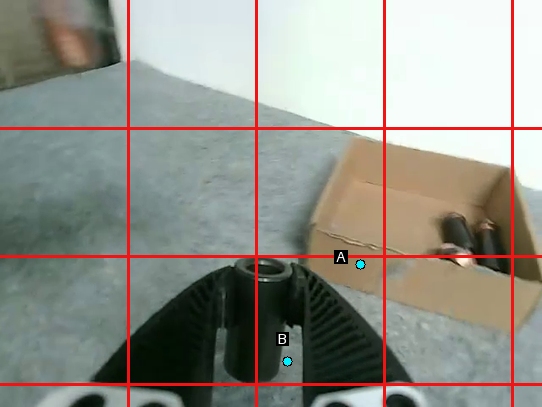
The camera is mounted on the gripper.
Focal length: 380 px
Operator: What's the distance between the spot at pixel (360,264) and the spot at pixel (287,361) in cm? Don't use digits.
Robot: Eight centimetres
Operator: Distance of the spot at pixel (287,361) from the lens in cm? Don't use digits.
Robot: Twenty-three centimetres
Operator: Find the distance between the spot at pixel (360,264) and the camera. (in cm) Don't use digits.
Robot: Twenty-seven centimetres
